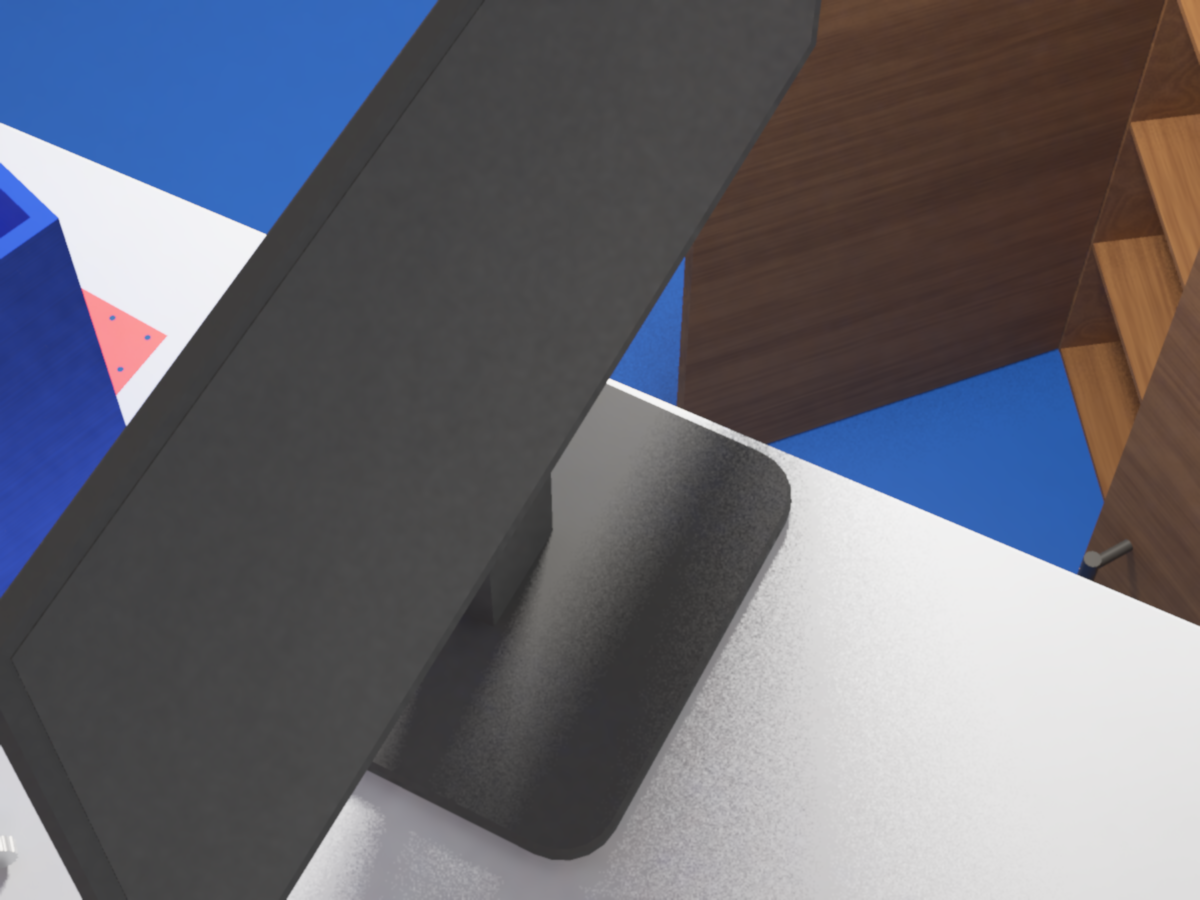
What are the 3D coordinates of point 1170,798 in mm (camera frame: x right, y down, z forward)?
(246, 150, 1032)

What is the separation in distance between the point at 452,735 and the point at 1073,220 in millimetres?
1020

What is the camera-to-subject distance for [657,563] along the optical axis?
3.538 feet

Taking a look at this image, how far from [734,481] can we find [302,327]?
1.460 feet

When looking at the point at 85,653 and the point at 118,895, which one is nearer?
the point at 85,653

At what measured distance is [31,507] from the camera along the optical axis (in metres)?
1.03

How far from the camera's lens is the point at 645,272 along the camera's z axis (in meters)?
1.01

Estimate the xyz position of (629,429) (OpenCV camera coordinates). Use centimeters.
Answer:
(1.4, -1.0, 111.4)

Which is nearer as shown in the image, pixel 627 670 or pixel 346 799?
pixel 346 799

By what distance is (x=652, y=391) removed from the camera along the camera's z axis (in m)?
2.06

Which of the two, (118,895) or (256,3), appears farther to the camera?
(256,3)

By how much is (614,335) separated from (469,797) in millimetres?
206

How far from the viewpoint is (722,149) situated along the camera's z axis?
103.9cm

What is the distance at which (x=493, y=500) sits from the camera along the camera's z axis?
0.94 metres

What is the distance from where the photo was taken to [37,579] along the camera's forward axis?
1.965ft

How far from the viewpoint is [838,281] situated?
1.85 m

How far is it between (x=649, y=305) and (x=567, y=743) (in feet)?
0.63
